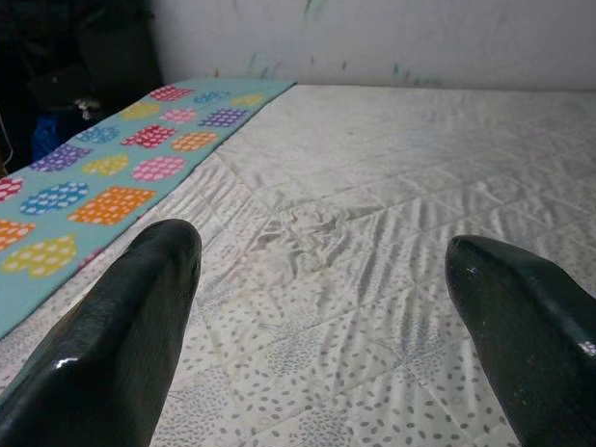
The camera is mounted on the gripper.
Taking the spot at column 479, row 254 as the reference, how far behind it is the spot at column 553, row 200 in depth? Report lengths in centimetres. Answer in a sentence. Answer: The range offset of the spot at column 553, row 200 beyond the spot at column 479, row 254 is 65.2 cm.
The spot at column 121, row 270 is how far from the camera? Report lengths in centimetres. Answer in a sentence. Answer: From the viewpoint of this photo, the spot at column 121, row 270 is 7.4 cm away.
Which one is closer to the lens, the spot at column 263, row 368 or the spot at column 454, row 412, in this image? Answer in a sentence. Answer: The nearer to the camera, of the spot at column 263, row 368 and the spot at column 454, row 412, is the spot at column 454, row 412.
